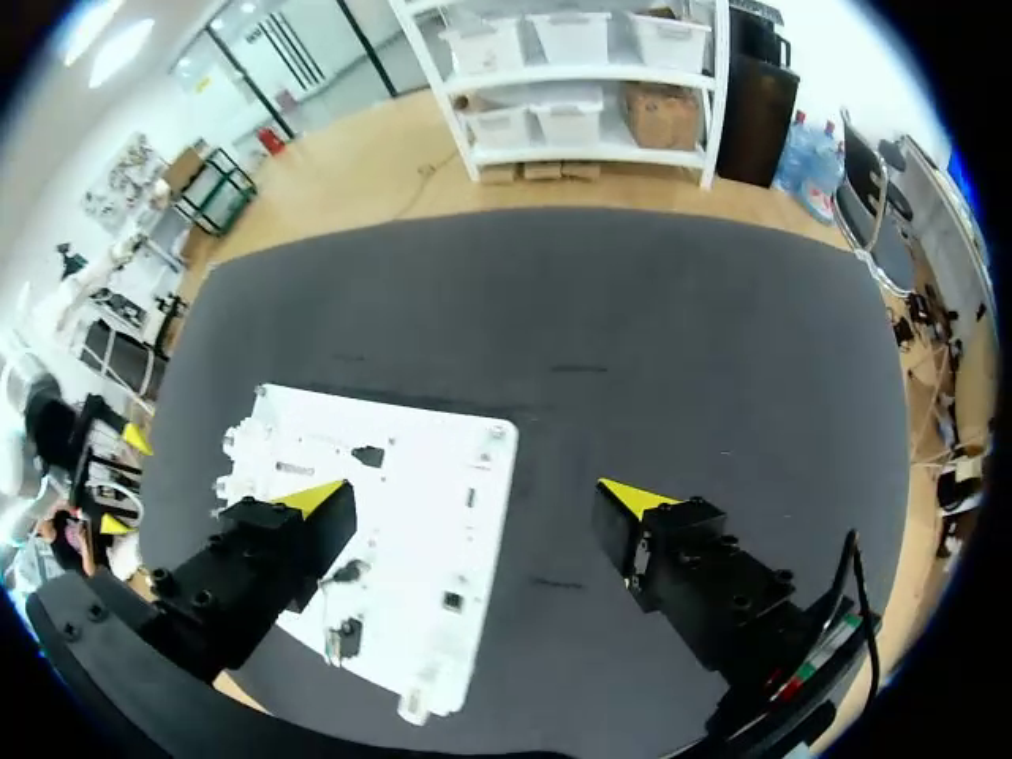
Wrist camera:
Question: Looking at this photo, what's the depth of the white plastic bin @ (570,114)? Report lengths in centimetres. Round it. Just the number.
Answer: 98

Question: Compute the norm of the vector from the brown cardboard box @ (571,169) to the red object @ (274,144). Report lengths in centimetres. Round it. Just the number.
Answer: 297

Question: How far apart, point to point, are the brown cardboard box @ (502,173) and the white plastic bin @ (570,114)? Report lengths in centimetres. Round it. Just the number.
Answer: 43

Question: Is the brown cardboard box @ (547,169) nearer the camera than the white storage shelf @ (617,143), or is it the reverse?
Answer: white storage shelf

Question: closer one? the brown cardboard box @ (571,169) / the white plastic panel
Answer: white plastic panel

